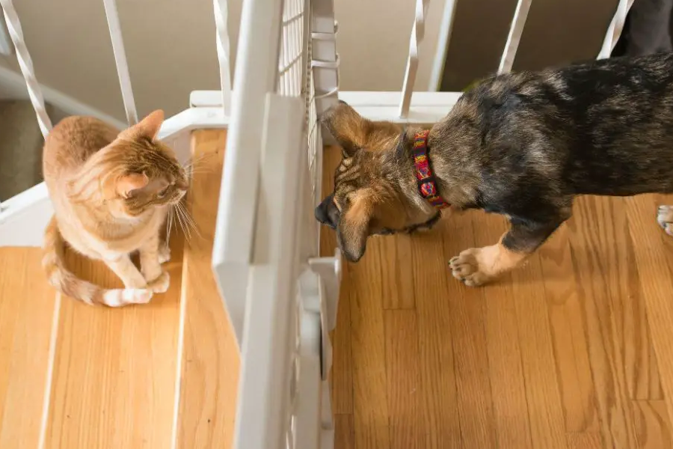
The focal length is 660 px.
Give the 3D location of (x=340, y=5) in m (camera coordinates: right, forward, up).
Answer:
(0.02, 2.51, 0.84)

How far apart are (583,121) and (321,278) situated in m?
0.64

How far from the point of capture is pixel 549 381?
1.61 m

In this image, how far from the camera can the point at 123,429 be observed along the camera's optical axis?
1.66m

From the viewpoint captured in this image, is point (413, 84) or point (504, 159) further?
point (413, 84)

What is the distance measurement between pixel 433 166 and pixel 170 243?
815 millimetres

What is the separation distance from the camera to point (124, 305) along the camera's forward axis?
1772 mm

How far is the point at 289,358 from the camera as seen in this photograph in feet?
2.69

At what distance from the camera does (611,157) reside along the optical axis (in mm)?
1365

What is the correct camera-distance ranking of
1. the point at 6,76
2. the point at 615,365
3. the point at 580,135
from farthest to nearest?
the point at 6,76, the point at 615,365, the point at 580,135

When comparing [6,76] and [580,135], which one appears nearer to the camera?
[580,135]

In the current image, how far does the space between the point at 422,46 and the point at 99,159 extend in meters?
1.62

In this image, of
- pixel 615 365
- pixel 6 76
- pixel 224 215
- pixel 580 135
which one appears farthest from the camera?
pixel 6 76

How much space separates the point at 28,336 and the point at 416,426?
3.58 ft

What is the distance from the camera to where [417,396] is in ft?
5.24

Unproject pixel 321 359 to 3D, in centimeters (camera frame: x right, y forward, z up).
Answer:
(-3, 133, -27)

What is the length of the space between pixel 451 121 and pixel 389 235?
0.40 meters

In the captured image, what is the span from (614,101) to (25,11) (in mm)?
2143

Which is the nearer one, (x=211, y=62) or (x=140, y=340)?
(x=140, y=340)

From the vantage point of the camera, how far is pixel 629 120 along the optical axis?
52.4 inches

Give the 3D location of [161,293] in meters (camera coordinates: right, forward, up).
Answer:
(-0.48, 1.80, -0.19)

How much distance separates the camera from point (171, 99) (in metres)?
2.98

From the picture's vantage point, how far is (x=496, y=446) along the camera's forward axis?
5.06 ft
